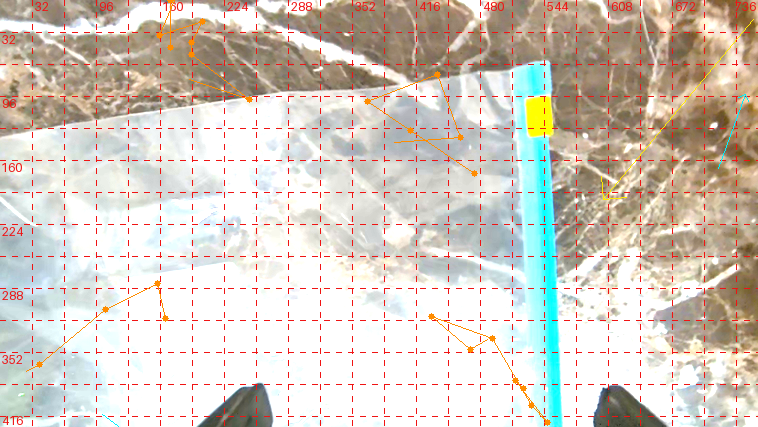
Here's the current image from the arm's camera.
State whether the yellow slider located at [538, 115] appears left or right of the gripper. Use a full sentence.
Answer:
For alignment with the yellow slider located at [538, 115], the direction of travel is right.
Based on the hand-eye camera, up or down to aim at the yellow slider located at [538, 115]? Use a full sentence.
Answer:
In this camera frame, the fingers aim at the yellow slider located at [538, 115] once they move up.
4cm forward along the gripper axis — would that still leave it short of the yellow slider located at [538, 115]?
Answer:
yes
